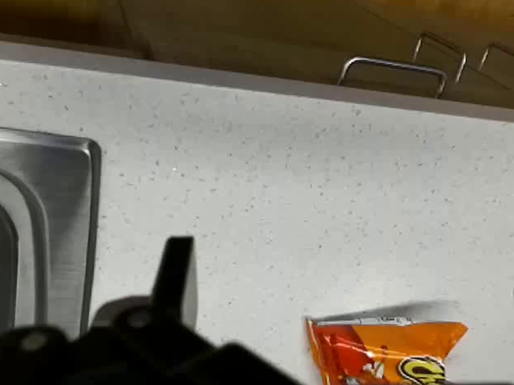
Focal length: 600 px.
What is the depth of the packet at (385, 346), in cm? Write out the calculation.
Actual size ≈ 11.8 cm
Edges: (308, 351), (458, 342)
Size in pixels = √((458 - 308)² + (351 - 342)²) = 150 px
Distance from the camera = focal length × actual size / size in pixels = 600 × 11.8 / 150 = 47.2 cm
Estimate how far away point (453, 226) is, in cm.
48.7
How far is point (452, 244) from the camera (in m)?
0.496
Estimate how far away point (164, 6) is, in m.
0.736
